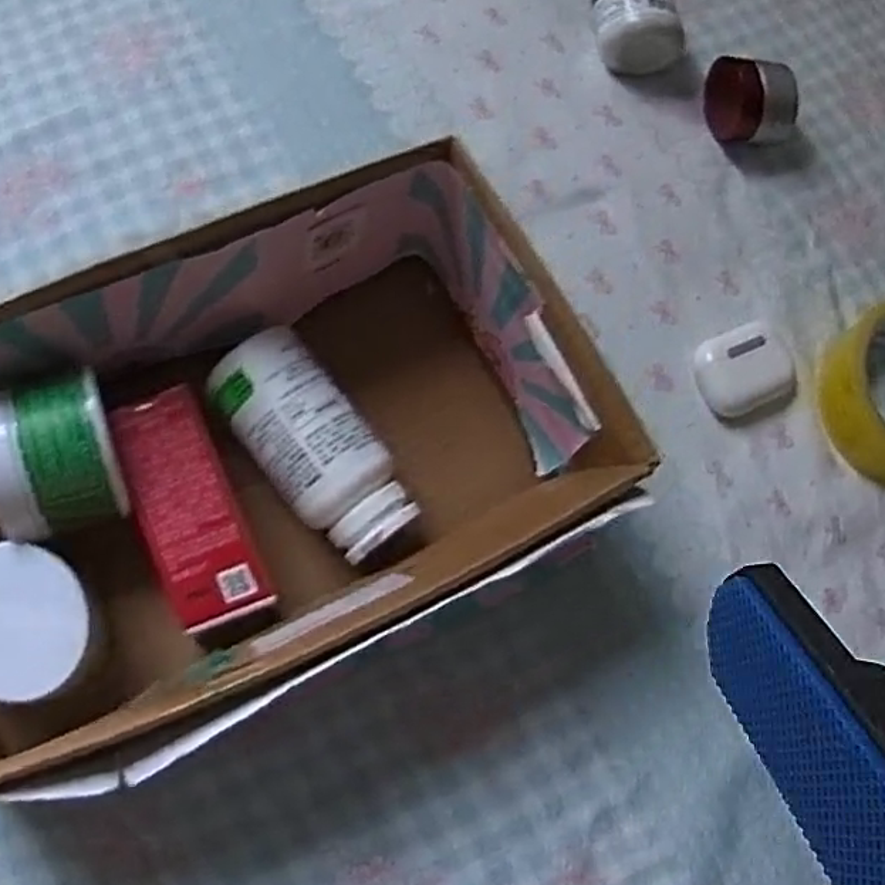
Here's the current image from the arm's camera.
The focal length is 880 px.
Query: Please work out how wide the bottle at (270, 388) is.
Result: The bottle at (270, 388): about 0.048 metres.
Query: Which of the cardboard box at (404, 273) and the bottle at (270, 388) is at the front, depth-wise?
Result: The bottle, by the look of it.
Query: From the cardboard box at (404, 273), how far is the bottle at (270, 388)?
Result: My estimate is 0.110 metres.
